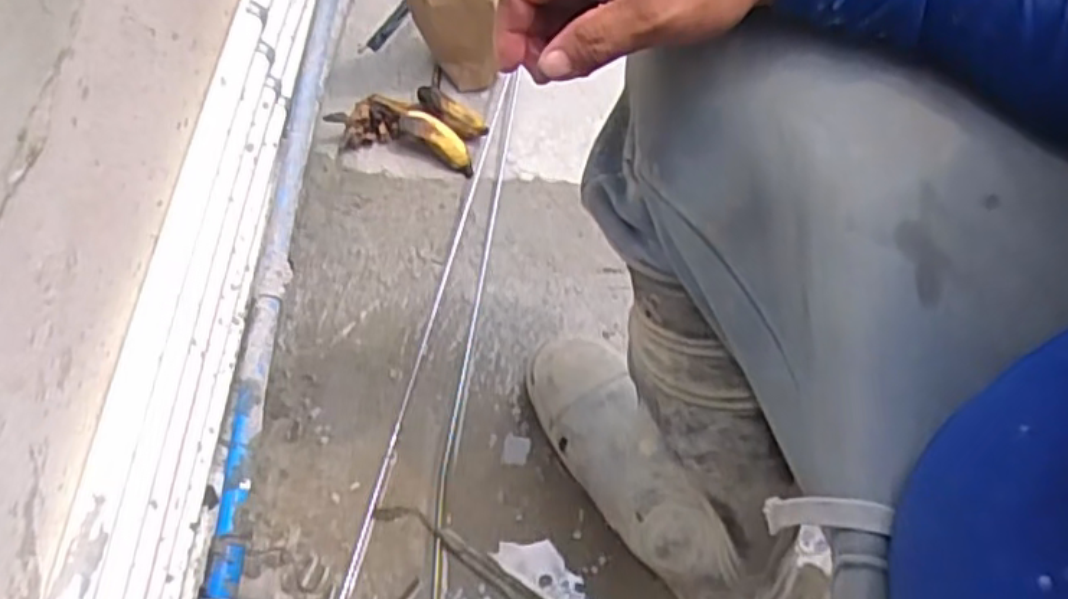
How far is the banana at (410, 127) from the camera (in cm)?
96.9
